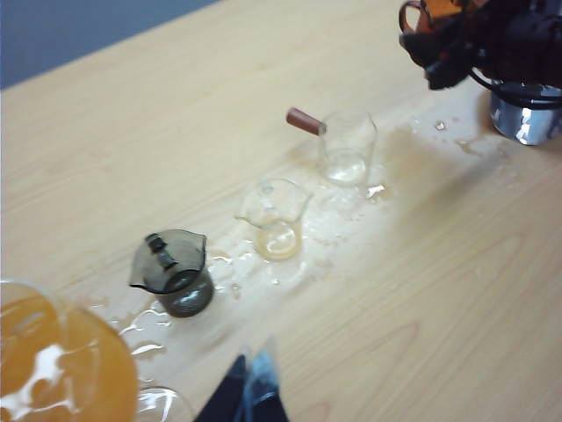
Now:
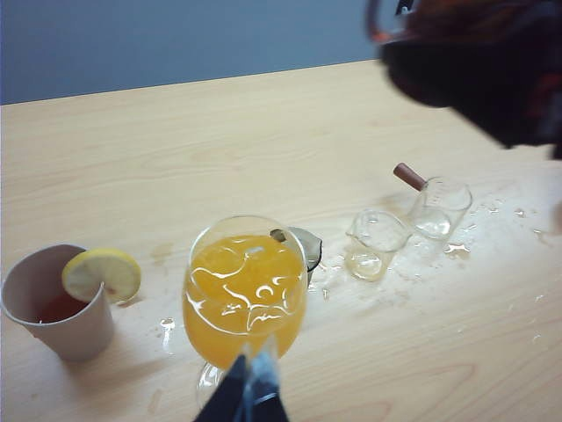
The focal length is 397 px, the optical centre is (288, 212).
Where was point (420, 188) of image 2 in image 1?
[317, 133]
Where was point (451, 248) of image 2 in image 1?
[371, 191]
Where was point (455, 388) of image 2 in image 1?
[399, 357]
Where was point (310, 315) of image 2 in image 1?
[221, 323]
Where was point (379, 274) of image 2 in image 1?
[295, 248]
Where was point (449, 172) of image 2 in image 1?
[356, 101]
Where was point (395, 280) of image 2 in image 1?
[314, 248]
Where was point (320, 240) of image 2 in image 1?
[202, 237]
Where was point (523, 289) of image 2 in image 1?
[457, 215]
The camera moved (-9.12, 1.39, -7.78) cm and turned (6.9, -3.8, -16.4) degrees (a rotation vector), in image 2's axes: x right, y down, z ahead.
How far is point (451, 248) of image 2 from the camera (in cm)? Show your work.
Match in image 1: (371, 191)
Lens distortion: small
Corrected for the turn = (371, 191) rotated by (-6.9, 3.8, 16.4) degrees = (395, 267)
Disparity in x = 395 - 451 = -56 px
Pixels from centre = 395 - 288 = 107 px
Depth = (focal length * move right - pixels from centre * move ahead) / disparity = (397 * (-9.12) - 107 * (-7.78)) / (-56) = (-3620.64 - (-832.46)) / (-56) = -2788.18 / (-56) = 49.8 cm
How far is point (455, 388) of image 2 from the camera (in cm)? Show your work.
Match in image 1: (399, 357)
Lens distortion: small
Corrected for the turn = (399, 357) rotated by (-6.9, 3.8, 16.4) degrees = (379, 449)
Disparity in x = 379 - 455 = -76 px
Pixels from centre = 379 - 288 = 91 px
Depth = (focal length * move right - pixels from centre * move ahead) / disparity = (397 * (-9.12) - 91 * (-7.78)) / (-76) = (-3620.64 - (-707.98)) / (-76) = -2912.66 / (-76) = 38.3 cm
